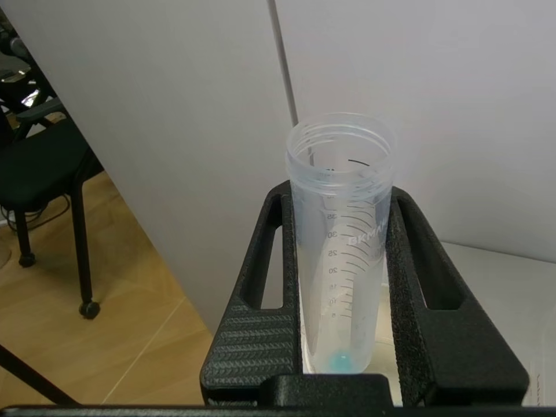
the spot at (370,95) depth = 30.3 cm
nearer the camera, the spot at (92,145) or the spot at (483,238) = The spot at (483,238)
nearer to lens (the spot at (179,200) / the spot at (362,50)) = The spot at (362,50)
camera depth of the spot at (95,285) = 154.0 cm
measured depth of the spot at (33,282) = 163.3 cm
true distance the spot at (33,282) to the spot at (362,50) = 178.5 cm
